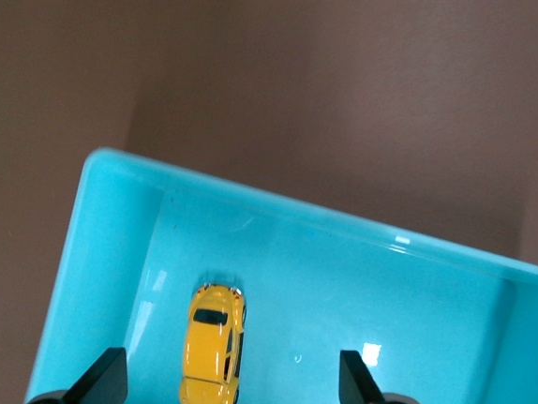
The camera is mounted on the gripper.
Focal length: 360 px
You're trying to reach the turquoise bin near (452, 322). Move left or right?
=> right
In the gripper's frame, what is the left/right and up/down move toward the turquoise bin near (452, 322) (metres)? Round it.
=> 0.16 metres right and 0.03 metres down
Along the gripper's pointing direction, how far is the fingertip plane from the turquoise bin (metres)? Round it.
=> approximately 0.12 metres
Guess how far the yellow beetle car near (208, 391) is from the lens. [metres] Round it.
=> approximately 0.29 metres
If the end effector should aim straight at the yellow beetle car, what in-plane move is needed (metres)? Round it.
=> 0.03 metres left and 0.09 metres down
